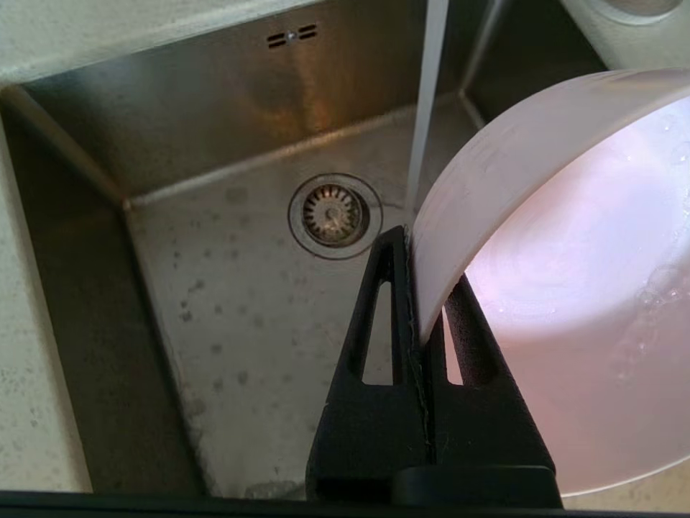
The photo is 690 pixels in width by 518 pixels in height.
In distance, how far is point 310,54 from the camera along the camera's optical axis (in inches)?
18.11

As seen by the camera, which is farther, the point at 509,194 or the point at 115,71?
the point at 115,71

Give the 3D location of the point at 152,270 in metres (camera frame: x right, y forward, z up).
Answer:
(-0.219, 0.539, -0.014)

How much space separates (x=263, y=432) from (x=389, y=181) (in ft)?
1.051

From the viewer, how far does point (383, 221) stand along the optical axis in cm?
56.0

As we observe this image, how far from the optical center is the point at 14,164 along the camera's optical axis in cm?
35.9

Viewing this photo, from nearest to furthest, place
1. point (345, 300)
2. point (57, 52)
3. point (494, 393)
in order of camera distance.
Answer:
point (494, 393) < point (57, 52) < point (345, 300)

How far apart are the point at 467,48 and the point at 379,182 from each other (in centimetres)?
18.6

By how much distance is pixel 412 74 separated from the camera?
0.541 meters

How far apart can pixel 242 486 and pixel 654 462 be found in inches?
16.57

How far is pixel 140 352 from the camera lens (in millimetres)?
446

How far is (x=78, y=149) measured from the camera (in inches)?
17.37

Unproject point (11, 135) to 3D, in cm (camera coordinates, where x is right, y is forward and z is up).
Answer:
(-25.9, 37.1, 9.6)

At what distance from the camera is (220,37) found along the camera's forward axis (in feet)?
1.326

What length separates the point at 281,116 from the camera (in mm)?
519

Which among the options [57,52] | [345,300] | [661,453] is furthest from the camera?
[345,300]

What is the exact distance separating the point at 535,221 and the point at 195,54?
360 millimetres

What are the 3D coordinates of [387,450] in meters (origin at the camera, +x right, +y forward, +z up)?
(0.007, 0.075, -0.031)

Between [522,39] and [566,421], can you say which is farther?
[522,39]

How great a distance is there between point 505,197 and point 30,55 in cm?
44.9

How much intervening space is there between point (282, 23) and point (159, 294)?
314 mm

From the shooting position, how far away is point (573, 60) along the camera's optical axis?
42.4 centimetres

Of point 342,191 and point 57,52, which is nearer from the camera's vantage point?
point 57,52
